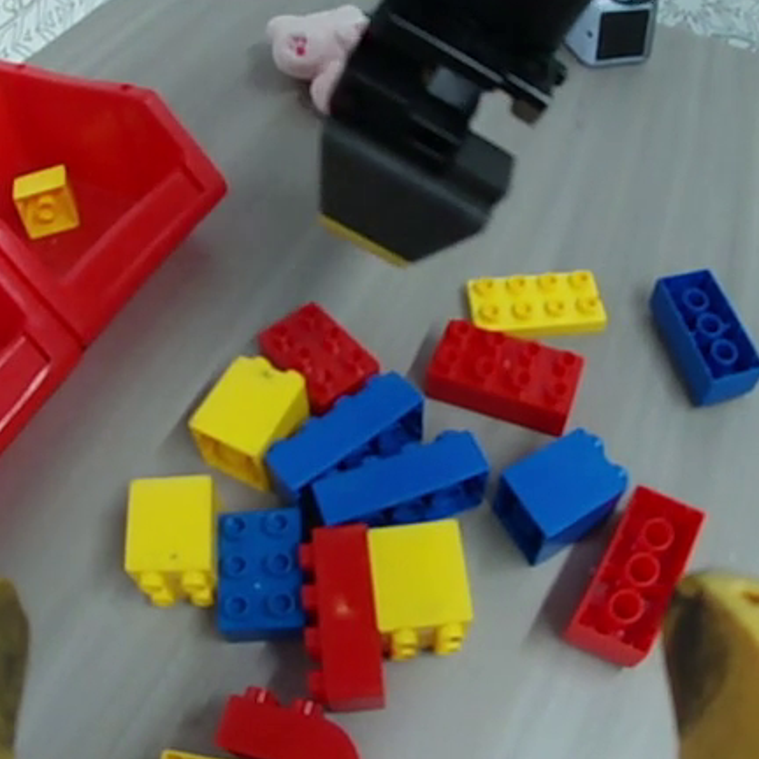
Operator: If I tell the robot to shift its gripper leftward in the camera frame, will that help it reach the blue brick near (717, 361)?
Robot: No.
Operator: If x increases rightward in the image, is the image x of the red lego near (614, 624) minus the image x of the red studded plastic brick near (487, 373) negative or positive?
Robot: Positive.
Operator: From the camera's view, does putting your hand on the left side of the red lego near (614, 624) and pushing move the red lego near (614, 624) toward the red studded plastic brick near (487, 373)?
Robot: No.
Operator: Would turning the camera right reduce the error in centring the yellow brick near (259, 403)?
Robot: No.
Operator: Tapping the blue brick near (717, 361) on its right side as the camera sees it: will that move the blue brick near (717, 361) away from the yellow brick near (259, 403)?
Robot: No.
